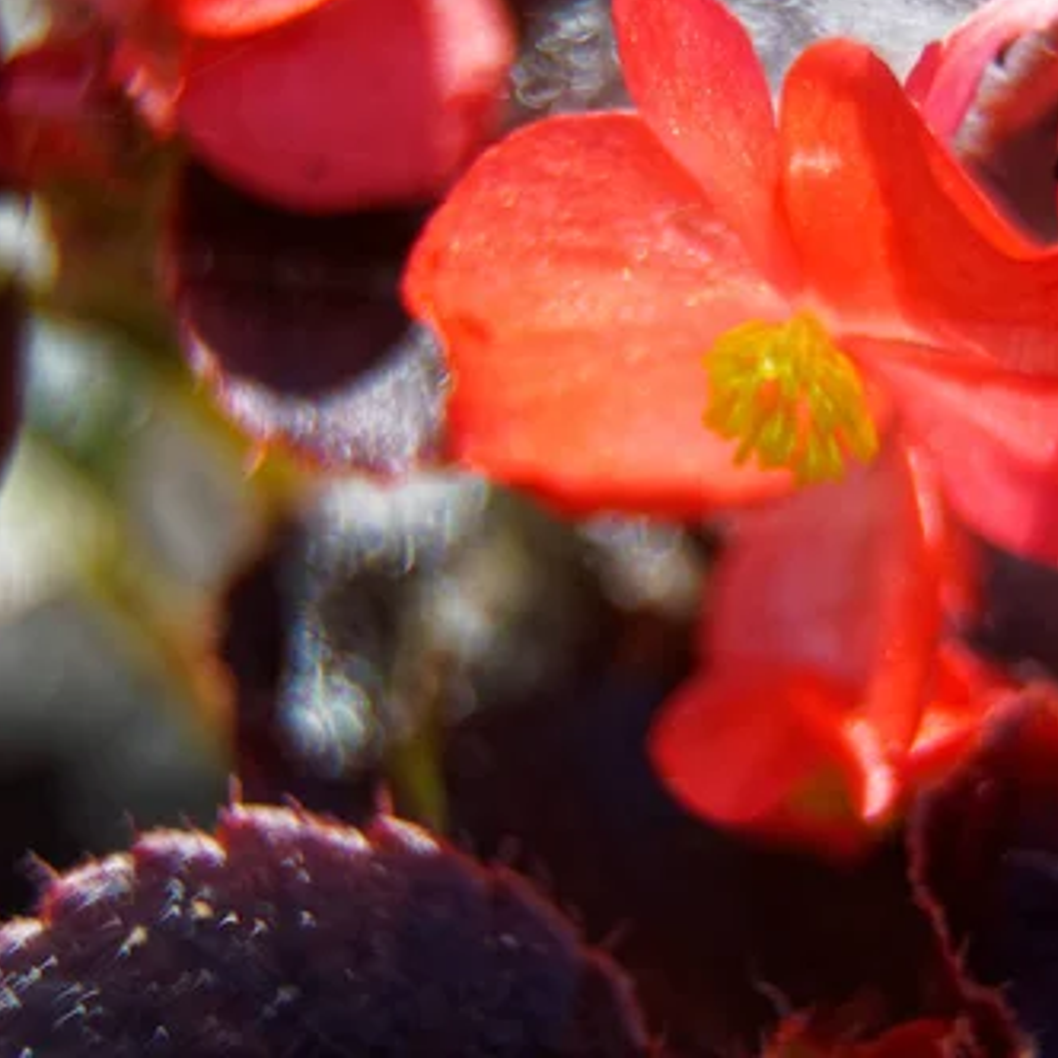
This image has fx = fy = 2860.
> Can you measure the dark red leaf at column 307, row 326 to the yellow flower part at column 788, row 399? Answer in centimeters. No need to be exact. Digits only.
2
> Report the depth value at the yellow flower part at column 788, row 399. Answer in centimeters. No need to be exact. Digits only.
9
